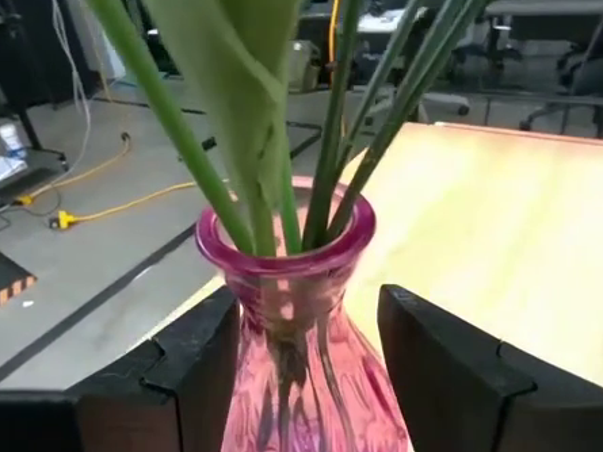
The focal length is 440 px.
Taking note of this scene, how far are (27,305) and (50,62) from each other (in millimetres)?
2675

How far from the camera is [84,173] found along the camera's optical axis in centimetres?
294.1

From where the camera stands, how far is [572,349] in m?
0.194

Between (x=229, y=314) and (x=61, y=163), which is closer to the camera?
(x=229, y=314)

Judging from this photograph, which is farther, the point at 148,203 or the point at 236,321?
the point at 148,203

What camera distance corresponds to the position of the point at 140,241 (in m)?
2.198

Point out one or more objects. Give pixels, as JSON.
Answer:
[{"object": "pink glass vase", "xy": [287, 278]}]

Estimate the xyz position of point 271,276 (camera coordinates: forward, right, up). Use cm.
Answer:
(8.6, -0.6, -1.0)

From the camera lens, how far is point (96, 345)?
5.328ft

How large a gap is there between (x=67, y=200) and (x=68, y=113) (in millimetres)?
1898

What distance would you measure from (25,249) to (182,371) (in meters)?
2.613

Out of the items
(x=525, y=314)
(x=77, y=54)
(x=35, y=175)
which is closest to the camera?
(x=525, y=314)

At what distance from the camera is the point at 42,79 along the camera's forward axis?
11.726 ft

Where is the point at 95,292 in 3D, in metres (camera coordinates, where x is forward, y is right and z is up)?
(1.880, -0.926, -0.301)

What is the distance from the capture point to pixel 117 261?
2064 mm

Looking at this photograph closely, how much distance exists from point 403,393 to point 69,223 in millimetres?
2671

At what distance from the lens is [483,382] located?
0.064 m

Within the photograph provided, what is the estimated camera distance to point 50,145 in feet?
11.313
